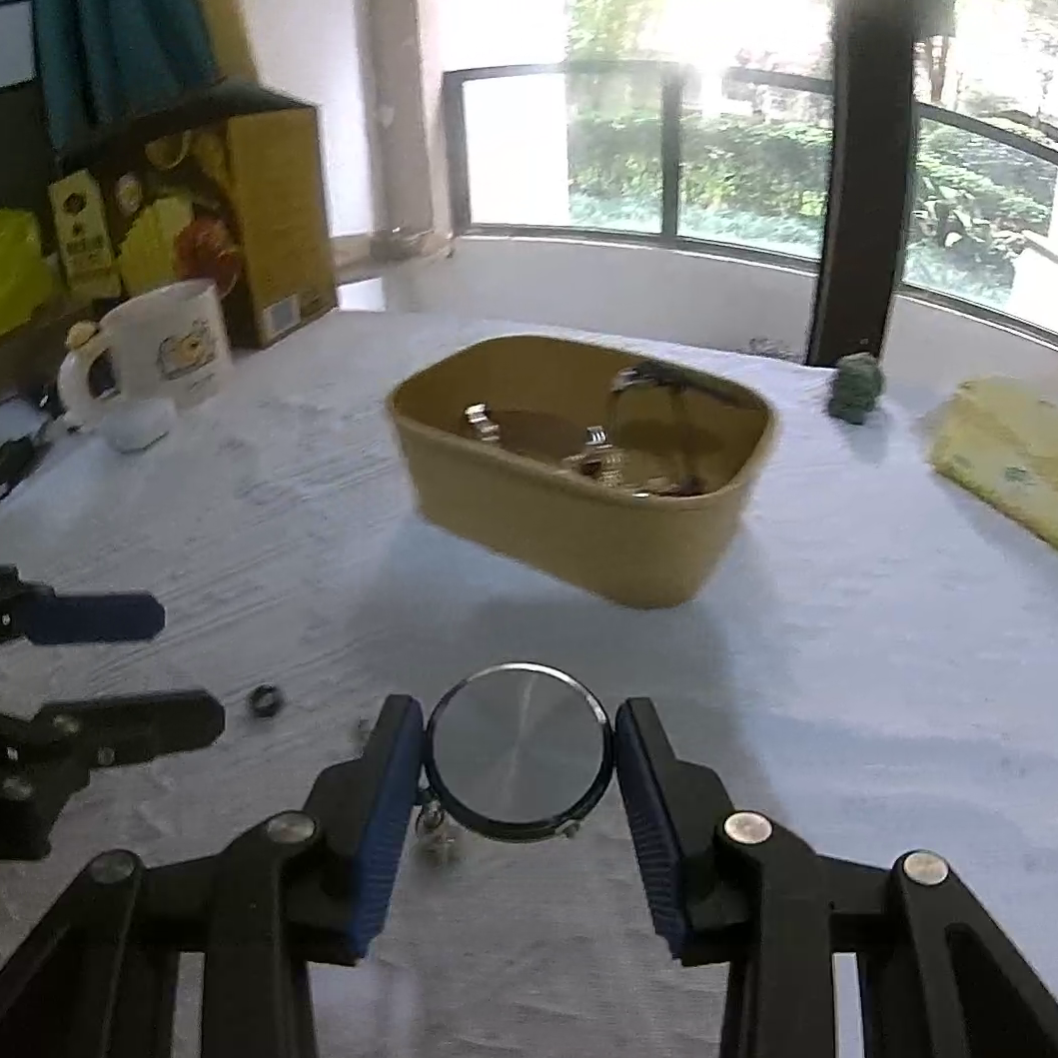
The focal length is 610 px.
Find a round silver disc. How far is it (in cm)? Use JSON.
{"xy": [518, 736], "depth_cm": 11.2}
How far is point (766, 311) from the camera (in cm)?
168.3
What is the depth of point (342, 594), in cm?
25.1
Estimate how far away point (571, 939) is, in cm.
14.0
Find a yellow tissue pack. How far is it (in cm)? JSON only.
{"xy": [1001, 466], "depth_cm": 25.6}
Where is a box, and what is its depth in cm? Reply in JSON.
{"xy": [207, 186], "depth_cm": 39.7}
